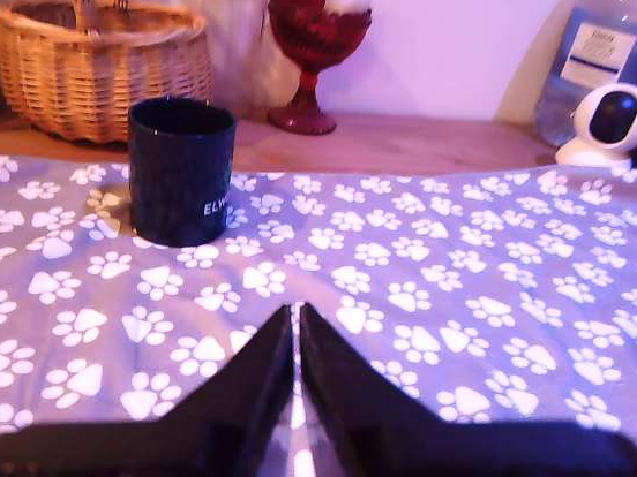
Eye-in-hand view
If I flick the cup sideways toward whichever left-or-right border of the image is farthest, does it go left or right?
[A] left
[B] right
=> B
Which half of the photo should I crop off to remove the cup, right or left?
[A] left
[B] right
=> A
